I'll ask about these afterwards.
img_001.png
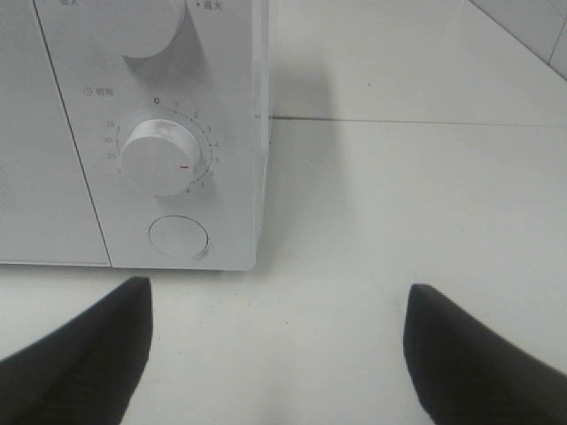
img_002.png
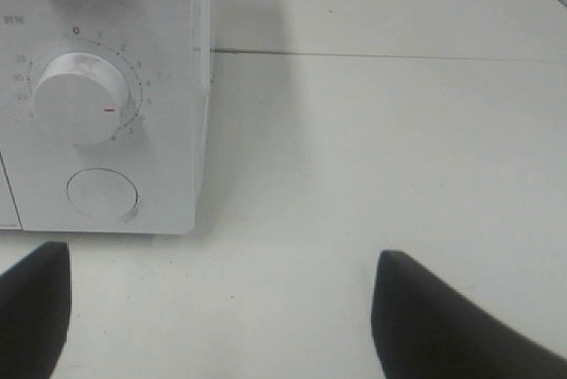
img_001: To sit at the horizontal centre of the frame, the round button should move right.
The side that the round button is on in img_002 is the left.
